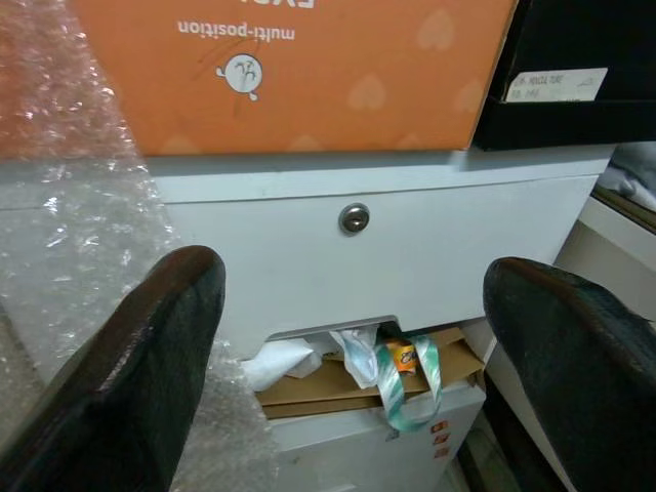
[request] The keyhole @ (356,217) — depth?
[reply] about 289 mm
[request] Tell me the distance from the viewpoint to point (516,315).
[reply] about 90 mm
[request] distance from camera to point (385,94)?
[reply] about 230 mm
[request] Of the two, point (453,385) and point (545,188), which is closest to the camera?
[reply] point (545,188)
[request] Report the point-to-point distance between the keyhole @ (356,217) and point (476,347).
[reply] about 267 mm
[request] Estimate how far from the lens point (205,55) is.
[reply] about 188 mm
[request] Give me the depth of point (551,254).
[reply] about 382 mm
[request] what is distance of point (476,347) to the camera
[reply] about 468 mm
